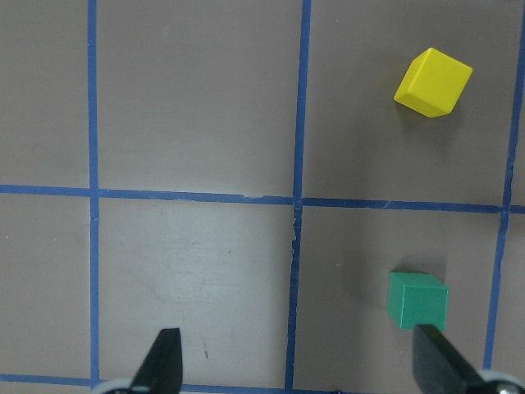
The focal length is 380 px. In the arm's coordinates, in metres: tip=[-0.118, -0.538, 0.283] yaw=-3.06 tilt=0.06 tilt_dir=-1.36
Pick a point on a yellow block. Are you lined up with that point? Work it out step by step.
Yellow block: at (435, 81)
Spot straight below the gripper: (279, 232)
Offset right in the picture ≈ 0.158 m
Offset up in the picture ≈ 0.157 m
Picture right, in the arm's axes = (cos(yaw), sin(yaw)) = (cos(-3.06), sin(-3.06)) = (-0.997, -0.082)
Picture up, in the arm's axes = (-sin(yaw), cos(yaw)) = (0.082, -0.997)
Move = offset right × picture right + offset up × picture up = 0.158 × (-0.997, -0.082) + 0.157 × (0.082, -0.997) = (-0.145, -0.169) m
Target = tip + move = (-0.118, -0.538) + (-0.145, -0.169) = (-0.263, -0.707) m
Distance to move = √((-0.145)² + (-0.169)²) = 0.223 m
Lined up (within 0.02 m)? 0.223 ≥ 0.02, so no
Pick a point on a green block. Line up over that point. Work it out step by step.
Green block: at (418, 297)
Spot straight below the gripper: (279, 232)
Offset right in the picture ≈ 0.145 m
Offset up in the picture ≈ -0.065 m
Picture right, in the arm's axes = (cos(yaw), sin(yaw)) = (cos(-3.06), sin(-3.06)) = (-0.997, -0.082)
Picture up, in the arm's axes = (-sin(yaw), cos(yaw)) = (0.082, -0.997)
Move = offset right × picture right + offset up × picture up = 0.145 × (-0.997, -0.082) + (-0.065) × (0.082, -0.997) = (-0.150, 0.053) m
Target = tip + move = (-0.118, -0.538) + (-0.150, 0.053) = (-0.268, -0.485) m
Distance to move = √((-0.150)² + 0.053²) = 0.159 m
Already lined up (within 0.02 m)? 0.159 ≥ 0.02, so no
